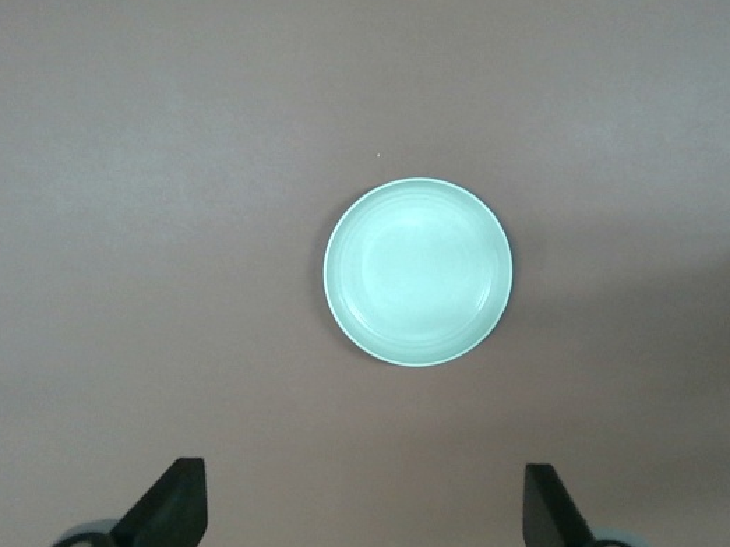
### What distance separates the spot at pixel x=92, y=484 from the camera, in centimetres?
58.9 centimetres or so.

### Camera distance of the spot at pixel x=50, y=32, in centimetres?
The camera is 53.9 centimetres from the spot at pixel x=50, y=32.

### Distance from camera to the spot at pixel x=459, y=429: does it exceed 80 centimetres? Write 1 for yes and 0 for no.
0

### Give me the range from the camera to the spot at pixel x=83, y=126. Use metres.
About 0.546 metres from the camera.

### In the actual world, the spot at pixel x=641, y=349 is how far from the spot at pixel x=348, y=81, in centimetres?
approx 39.5 centimetres

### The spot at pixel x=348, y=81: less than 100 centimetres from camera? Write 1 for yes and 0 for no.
1

